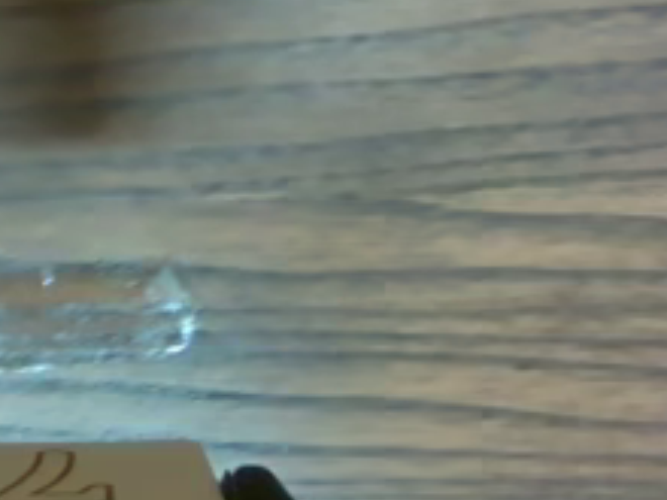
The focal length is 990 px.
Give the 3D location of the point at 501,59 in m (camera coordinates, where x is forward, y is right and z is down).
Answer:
(0.154, 0.024, -0.029)

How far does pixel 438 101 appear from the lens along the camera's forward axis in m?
0.155

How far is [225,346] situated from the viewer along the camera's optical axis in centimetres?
16.3

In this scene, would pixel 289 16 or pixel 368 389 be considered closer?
pixel 289 16

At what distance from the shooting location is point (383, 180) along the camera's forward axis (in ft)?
0.517

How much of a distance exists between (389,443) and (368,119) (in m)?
0.058

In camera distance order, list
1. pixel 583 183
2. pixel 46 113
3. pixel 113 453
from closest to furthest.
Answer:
pixel 113 453
pixel 46 113
pixel 583 183

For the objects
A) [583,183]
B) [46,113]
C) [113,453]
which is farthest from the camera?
[583,183]

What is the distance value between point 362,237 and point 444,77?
0.091 feet

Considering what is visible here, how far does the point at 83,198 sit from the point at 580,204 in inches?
3.06

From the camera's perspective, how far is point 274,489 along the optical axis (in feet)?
0.292

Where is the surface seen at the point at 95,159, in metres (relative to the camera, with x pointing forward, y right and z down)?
(0.145, -0.036, -0.014)

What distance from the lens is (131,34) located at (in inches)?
5.48

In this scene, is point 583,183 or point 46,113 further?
point 583,183

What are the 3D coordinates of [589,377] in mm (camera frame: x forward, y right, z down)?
(180, 41, 20)

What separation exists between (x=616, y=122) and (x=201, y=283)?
6.8 cm

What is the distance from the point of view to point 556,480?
188mm

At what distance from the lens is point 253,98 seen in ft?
0.483

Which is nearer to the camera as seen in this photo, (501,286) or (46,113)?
(46,113)

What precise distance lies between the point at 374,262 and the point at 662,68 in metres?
0.051

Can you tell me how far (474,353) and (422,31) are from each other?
0.180 feet

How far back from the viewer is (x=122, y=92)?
0.466 feet

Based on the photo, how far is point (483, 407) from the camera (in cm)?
17.8
